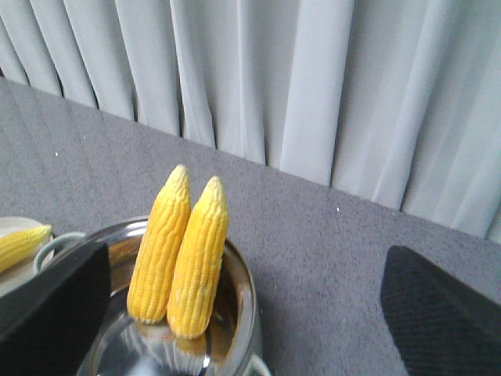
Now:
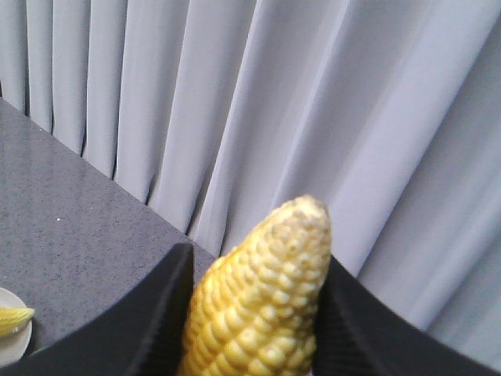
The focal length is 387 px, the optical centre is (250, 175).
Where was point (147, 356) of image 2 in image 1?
on the gripper
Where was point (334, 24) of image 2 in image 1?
out of view
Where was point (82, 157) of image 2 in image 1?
[64, 97]
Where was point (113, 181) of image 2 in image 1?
[99, 109]
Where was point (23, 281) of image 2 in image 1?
[38, 210]
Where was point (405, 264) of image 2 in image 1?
[381, 85]
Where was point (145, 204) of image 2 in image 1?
[134, 120]
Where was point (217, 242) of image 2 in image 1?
[208, 132]
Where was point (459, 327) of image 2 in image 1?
[447, 128]
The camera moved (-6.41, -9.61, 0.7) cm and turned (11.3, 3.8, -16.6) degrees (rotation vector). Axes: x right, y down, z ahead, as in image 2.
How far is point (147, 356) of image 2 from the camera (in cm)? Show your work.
Same point in image 1: it moves with the camera, so can't triangulate
Depth ≈ 6.7 cm
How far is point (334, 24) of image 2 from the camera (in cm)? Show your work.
Same point in image 1: out of view, so can't triangulate
Depth ≈ 51.0 cm
